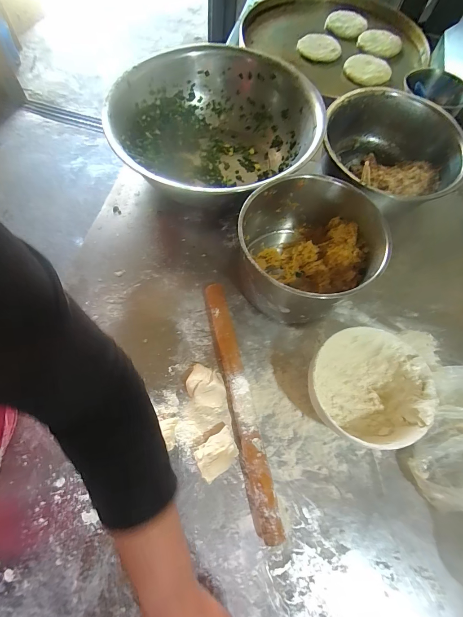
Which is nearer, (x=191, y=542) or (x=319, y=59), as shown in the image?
(x=191, y=542)

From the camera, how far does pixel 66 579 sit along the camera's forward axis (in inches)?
12.85

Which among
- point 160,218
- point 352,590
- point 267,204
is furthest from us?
point 160,218

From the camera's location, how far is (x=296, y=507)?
388 mm

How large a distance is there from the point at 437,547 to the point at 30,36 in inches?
115.46

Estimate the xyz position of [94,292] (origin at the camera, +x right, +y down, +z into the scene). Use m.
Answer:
(-0.235, -0.026, 0.500)

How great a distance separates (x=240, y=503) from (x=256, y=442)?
8.3 centimetres

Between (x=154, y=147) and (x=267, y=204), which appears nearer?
(x=267, y=204)

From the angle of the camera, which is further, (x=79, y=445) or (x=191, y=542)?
(x=191, y=542)

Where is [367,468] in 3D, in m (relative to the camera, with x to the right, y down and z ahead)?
(0.192, 0.228, 0.421)

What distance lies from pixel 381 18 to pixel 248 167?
754 mm

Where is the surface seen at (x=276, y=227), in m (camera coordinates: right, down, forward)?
(0.082, -0.148, 0.577)

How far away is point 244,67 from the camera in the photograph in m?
0.651

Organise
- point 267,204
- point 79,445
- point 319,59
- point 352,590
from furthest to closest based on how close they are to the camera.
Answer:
point 319,59 > point 267,204 > point 352,590 > point 79,445

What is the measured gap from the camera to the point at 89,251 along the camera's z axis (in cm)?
54.2

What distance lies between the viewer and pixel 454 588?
14.33 inches

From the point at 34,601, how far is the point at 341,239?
2.112 feet

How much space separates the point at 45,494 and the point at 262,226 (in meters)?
0.534

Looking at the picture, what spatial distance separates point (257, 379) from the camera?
1.523 ft

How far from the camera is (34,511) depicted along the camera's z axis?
1.150 feet

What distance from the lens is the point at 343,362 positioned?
18.02 inches

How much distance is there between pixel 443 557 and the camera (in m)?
0.380

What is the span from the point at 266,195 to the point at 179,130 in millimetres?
306
